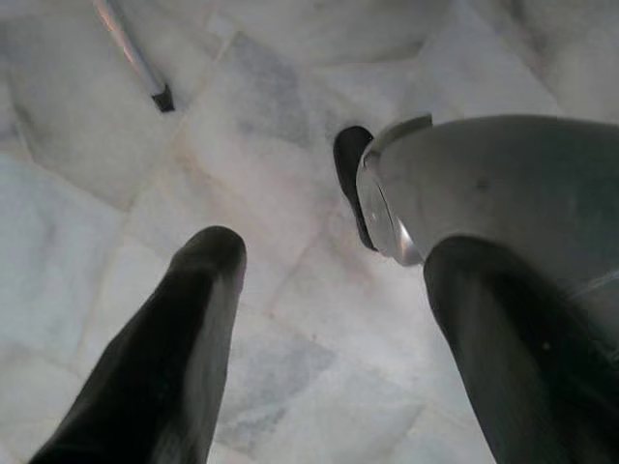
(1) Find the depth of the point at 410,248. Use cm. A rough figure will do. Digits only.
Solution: 26
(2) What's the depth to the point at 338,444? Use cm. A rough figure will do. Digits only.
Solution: 65
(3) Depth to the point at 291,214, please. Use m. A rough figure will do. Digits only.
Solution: 0.59
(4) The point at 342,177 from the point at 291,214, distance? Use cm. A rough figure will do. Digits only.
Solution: 10
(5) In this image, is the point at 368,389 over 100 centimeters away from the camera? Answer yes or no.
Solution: no
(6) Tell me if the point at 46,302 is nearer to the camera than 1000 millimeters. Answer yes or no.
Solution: yes
